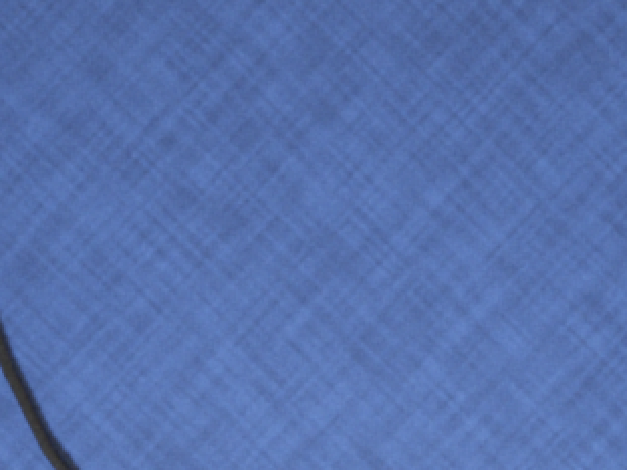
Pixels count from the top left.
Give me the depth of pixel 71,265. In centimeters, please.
27.1 centimeters
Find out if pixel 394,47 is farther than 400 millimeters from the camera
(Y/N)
N
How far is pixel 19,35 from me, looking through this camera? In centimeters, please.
27.7 centimeters
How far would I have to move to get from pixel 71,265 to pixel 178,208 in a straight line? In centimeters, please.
4.7 centimeters
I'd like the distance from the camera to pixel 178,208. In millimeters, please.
275 millimeters
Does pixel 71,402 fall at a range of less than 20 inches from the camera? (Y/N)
Y
